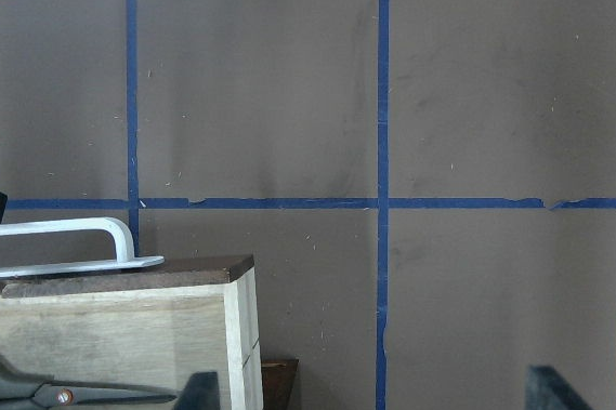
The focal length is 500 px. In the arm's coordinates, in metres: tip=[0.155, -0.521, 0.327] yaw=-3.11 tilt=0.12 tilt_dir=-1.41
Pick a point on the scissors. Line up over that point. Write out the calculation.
Scissors: pixel (15, 395)
Spot straight below the gripper: (353, 263)
Error right in the image ≈ -0.240 m
Error up in the image ≈ -0.070 m
Image right, in the arm's axes = (cos(yaw), sin(yaw)) = (cos(-3.11), sin(-3.11)) = (-1.000, -0.032)
Image up, in the arm's axes = (-sin(yaw), cos(yaw)) = (0.032, -1.000)
Move = error right × image right + error up × image up = -0.240 × (-1.000, -0.032) + (-0.070) × (0.032, -1.000) = (0.238, 0.078) m
Target = tip + move = (0.155, -0.521) + (0.238, 0.078) = (0.393, -0.443) m
Distance to move = √(0.238² + 0.078²) = 0.250 m
Lined up before the move (within 0.02 m)? 0.250 ≥ 0.02, so no
